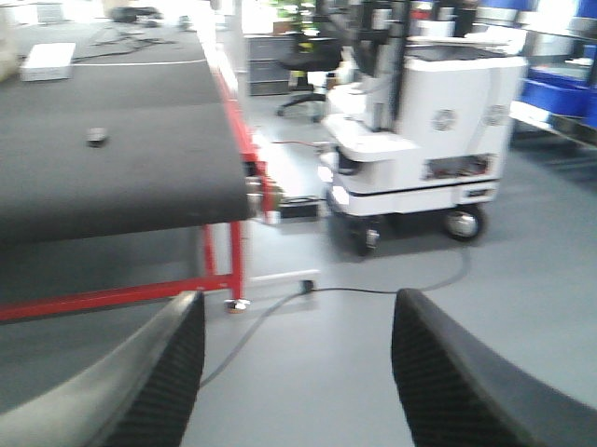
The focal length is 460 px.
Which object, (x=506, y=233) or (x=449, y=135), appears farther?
(x=506, y=233)

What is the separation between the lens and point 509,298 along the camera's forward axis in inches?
72.88

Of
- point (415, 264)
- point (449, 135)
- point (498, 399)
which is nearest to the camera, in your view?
point (498, 399)

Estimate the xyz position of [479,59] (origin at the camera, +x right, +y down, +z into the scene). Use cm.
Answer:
(75.5, -62.6, 193.5)

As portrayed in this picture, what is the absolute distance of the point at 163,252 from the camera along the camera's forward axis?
2.122 metres

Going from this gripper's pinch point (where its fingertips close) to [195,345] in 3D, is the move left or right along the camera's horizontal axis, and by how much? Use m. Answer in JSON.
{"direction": "left", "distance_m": 0.024}

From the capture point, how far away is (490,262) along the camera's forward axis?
2092mm

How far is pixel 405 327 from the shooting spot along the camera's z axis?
0.108 meters

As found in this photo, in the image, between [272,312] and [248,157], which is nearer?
[248,157]

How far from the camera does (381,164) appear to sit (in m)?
1.918

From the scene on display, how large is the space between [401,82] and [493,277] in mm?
917

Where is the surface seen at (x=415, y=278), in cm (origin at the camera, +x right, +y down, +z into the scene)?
(49.9, 30.0, 197.1)

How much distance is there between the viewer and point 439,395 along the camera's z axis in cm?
8.9

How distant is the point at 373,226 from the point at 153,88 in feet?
3.717

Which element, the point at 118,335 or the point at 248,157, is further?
the point at 118,335

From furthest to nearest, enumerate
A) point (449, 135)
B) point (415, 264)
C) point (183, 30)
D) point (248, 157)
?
point (183, 30) → point (415, 264) → point (449, 135) → point (248, 157)

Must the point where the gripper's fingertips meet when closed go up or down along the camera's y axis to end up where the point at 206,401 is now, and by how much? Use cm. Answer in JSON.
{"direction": "down", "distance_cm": 54.8}

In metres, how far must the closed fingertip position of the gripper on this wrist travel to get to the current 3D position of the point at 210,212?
0.800

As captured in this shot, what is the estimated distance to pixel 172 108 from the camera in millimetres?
1342

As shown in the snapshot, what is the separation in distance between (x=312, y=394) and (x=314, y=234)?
3.357 ft

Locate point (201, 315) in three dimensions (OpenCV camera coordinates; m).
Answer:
(-0.024, 0.026, 0.114)

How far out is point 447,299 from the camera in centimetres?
184.5

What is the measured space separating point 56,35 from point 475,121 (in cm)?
234.5

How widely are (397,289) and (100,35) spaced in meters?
2.187

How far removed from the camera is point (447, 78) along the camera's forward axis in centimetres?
179.6

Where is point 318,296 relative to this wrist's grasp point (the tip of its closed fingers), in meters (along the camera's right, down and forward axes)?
(0.081, 0.325, 1.735)

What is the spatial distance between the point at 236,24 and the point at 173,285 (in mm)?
948
